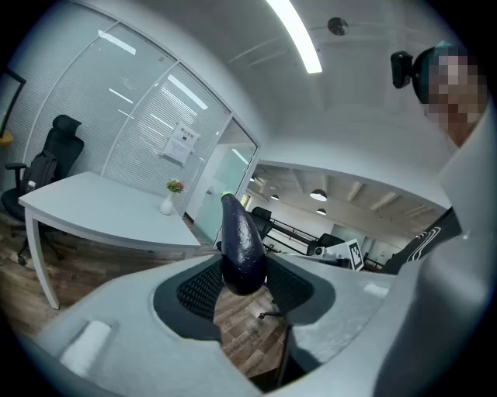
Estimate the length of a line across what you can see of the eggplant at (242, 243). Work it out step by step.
True size ≈ 4.2 cm
Edge pixels: (221, 244), (261, 243)
Size in pixels = √((261 - 221)² + (244 - 243)²) = 40 px
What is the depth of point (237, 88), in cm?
159.7
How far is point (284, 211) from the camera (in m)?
6.553
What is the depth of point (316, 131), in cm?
197.7
